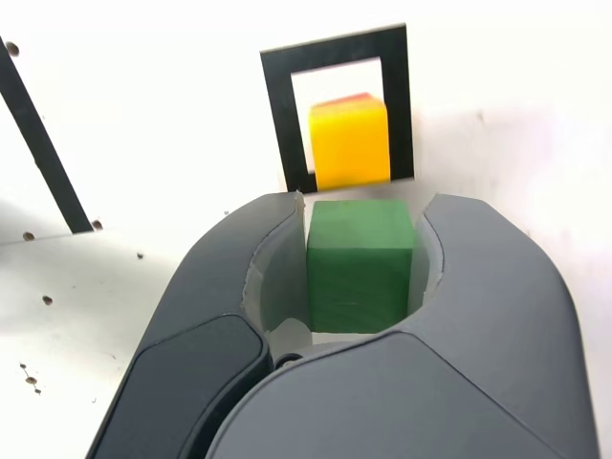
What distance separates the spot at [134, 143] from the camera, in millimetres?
It's about 280 mm away.
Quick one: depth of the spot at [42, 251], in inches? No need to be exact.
The spot at [42, 251] sits about 13 in away.
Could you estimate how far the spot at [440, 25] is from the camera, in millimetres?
Approximately 239 mm.
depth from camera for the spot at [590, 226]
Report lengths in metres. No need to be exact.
It's about 0.30 m away.
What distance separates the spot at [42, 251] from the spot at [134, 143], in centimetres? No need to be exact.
About 14 cm, straight-line.
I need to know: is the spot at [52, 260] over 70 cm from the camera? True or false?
False.
